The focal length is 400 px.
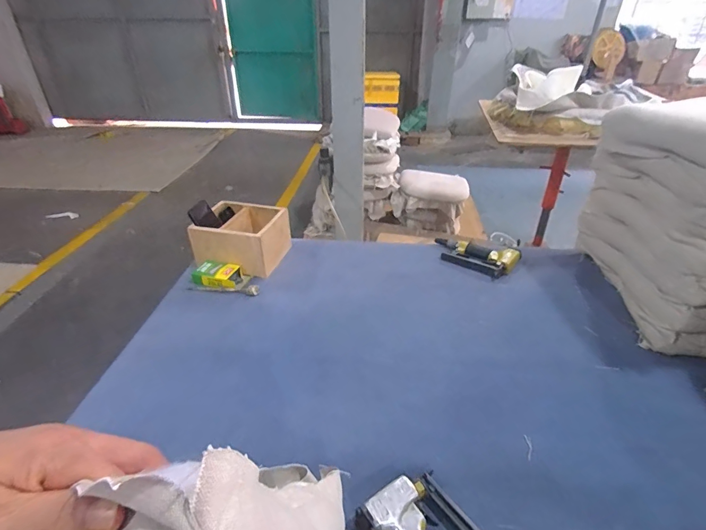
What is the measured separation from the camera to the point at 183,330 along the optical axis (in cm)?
90.1

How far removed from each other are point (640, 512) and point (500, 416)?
0.23m

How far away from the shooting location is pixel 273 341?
34.59 inches

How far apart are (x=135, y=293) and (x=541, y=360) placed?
223.2cm

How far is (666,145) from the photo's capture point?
30.24 inches

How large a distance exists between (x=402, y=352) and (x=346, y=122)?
3.546 feet

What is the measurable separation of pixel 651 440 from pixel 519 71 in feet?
4.79

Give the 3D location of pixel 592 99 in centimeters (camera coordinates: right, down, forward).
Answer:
(79.7, -55.2, 131.6)

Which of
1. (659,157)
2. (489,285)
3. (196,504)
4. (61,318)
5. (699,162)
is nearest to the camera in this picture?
(196,504)

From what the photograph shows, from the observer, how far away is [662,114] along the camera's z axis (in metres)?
0.77

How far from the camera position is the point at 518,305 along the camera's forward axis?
39.06 inches

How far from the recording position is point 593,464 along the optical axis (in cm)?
64.3

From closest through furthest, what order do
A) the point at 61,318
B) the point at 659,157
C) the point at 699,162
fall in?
1. the point at 699,162
2. the point at 659,157
3. the point at 61,318

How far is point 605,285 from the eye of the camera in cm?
104.4

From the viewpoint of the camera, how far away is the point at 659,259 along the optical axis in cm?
84.0

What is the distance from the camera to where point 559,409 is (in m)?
0.73

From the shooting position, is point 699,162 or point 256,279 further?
point 256,279

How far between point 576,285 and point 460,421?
566mm

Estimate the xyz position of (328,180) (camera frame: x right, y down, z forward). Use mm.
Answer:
(-104, -361, 1696)

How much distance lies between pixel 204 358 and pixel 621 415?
0.81 metres

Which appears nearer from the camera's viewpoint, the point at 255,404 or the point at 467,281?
the point at 255,404

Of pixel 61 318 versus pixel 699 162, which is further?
pixel 61 318

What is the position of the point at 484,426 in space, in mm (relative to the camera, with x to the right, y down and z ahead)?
(236, 291, 712)
